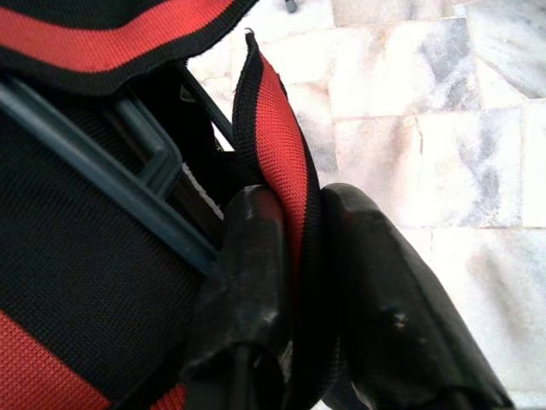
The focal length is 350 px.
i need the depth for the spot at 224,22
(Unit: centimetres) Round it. 10 centimetres.
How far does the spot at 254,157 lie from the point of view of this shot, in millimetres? 82 millimetres.
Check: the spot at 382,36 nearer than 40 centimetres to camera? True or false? False.
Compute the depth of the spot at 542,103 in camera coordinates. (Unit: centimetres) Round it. 78 centimetres.
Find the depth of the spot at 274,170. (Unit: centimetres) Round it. 8 centimetres.
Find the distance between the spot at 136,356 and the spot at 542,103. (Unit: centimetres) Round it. 99 centimetres.
